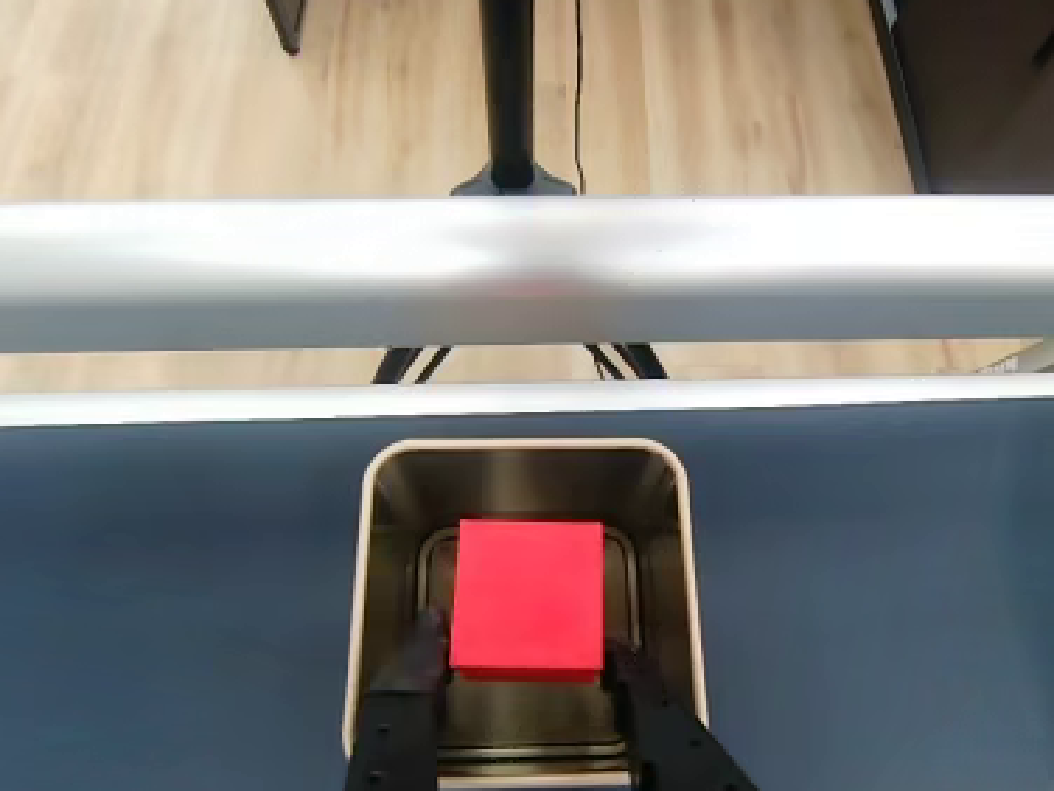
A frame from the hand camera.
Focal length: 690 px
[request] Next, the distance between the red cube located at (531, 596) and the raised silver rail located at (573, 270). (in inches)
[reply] About 3.1 inches
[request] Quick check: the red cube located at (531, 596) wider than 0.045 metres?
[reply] No
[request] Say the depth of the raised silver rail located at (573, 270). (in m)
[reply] About 0.168 metres
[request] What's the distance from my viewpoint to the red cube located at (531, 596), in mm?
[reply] About 150 millimetres
